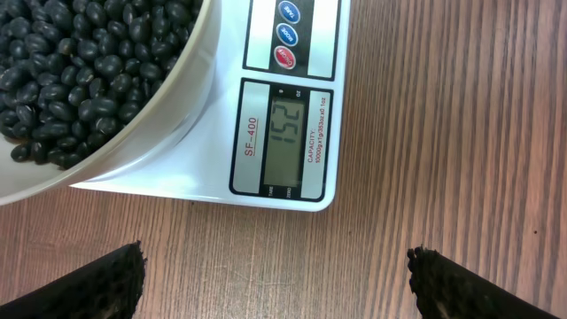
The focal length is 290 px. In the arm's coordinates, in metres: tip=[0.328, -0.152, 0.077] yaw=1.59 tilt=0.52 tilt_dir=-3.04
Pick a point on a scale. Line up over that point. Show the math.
Scale: at (254, 155)
Going straight down, the gripper lands at: (289, 222)
Offset right in the picture ≈ -0.020 m
Offset up in the picture ≈ 0.041 m
Picture right, in the arm's axes = (cos(yaw), sin(yaw)) = (cos(1.59), sin(1.59)) = (-0.019, 1.000)
Picture up, in the arm's axes = (-sin(yaw), cos(yaw)) = (-1.000, -0.019)
Move = offset right × picture right + offset up × picture up = -0.020 × (-0.019, 1.000) + 0.041 × (-1.000, -0.019) = (-0.041, -0.021) m
New position = tip + move = (0.328, -0.152) + (-0.041, -0.021) = (0.287, -0.173) m
Distance to move = √((-0.041)² + (-0.021)²) = 0.046 m
Lined up before moving (within 0.02 m)? 0.046 ≥ 0.02, so no
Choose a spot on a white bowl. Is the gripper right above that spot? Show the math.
White bowl: at (174, 106)
Going straight down, the gripper lands at: (289, 222)
Offset right in the picture ≈ -0.038 m
Offset up in the picture ≈ 0.053 m
Picture right, in the arm's axes = (cos(yaw), sin(yaw)) = (cos(1.59), sin(1.59)) = (-0.019, 1.000)
Picture up, in the arm's axes = (-sin(yaw), cos(yaw)) = (-1.000, -0.019)
Move = offset right × picture right + offset up × picture up = -0.038 × (-0.019, 1.000) + 0.053 × (-1.000, -0.019) = (-0.052, -0.039) m
New position = tip + move = (0.328, -0.152) + (-0.052, -0.039) = (0.276, -0.191) m
Distance to move = √((-0.052)² + (-0.039)²) = 0.065 m
Lined up (within 0.02 m)? 0.065 ≥ 0.02, so no
